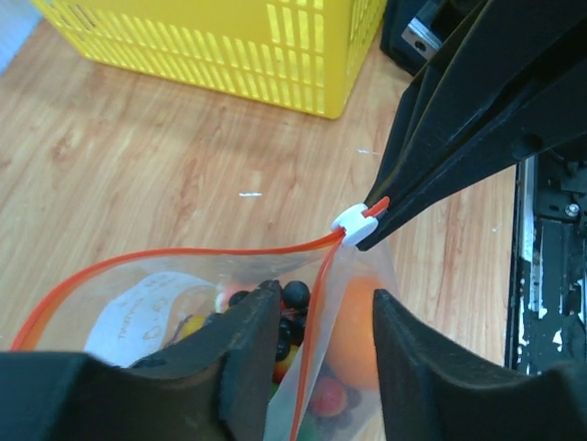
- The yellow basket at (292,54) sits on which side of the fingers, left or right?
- Left
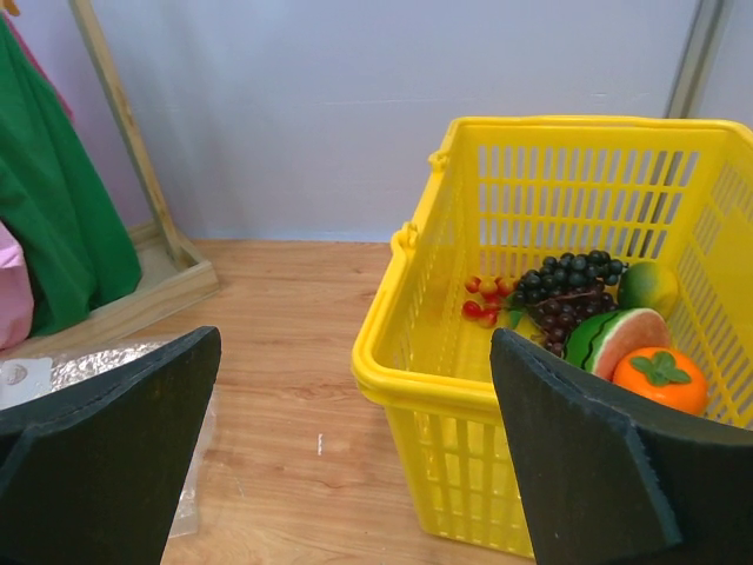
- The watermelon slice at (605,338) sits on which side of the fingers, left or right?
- Right
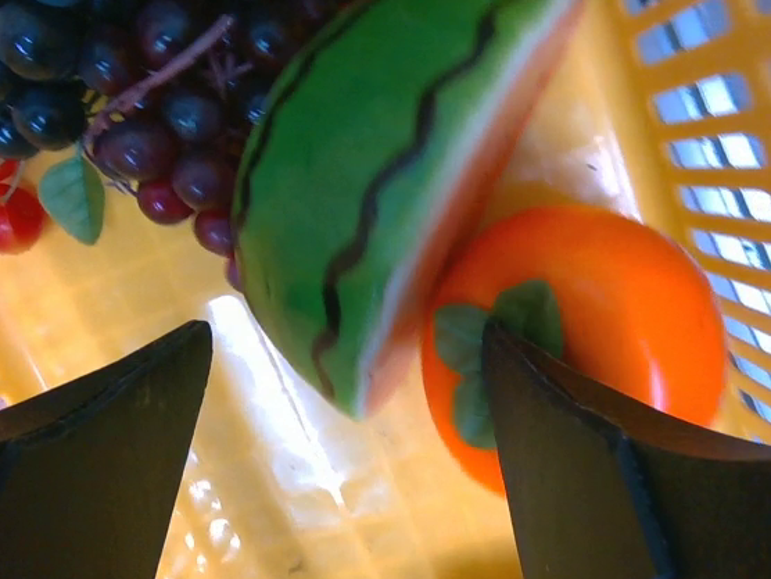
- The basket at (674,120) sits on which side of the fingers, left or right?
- Right
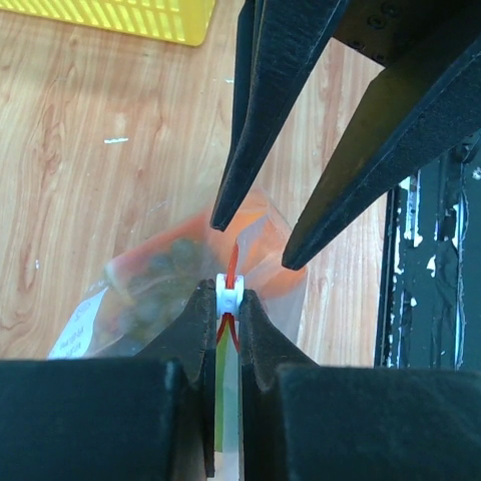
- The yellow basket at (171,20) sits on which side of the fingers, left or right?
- Left
